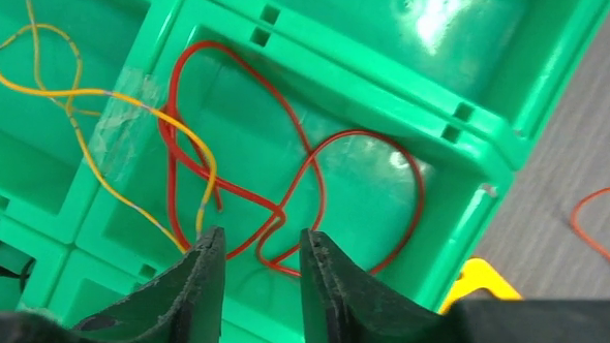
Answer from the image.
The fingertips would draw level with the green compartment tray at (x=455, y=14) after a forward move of 15 centimetres.
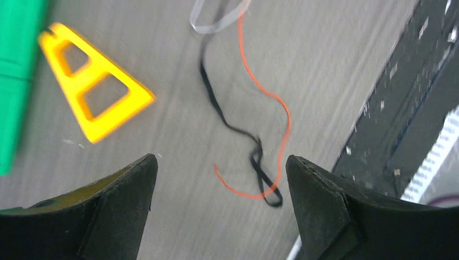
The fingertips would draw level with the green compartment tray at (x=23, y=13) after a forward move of 16 centimetres.
